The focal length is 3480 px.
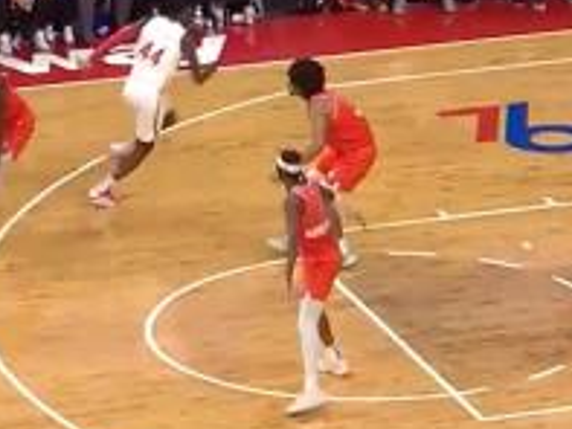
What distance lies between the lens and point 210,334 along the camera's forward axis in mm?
24064

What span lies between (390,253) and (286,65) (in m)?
5.28

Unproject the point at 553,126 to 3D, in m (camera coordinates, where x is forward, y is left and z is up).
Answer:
(28.68, -2.21, 0.73)

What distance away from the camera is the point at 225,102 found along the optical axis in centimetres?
2950

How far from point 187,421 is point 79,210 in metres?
4.63

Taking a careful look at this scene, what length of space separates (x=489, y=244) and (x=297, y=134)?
3263 mm

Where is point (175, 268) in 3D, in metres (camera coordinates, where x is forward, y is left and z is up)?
(25.37, 0.80, -0.39)

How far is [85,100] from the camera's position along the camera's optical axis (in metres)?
29.7

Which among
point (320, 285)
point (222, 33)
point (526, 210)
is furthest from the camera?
point (222, 33)

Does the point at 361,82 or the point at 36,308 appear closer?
the point at 36,308

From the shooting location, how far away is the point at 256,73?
30.4 m

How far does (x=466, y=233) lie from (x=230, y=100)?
4188 mm

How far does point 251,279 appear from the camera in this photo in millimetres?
25099

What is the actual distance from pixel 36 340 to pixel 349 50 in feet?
25.5

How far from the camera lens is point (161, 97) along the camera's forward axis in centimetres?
2636

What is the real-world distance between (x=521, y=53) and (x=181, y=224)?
18.3ft

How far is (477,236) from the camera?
85.0ft

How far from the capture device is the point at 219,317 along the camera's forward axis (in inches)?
960

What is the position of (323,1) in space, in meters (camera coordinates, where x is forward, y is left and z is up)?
(32.44, -0.35, 1.99)

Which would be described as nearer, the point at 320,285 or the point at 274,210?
the point at 320,285

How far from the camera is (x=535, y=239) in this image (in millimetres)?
25805

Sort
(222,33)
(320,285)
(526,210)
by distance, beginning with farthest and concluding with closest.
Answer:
(222,33), (526,210), (320,285)
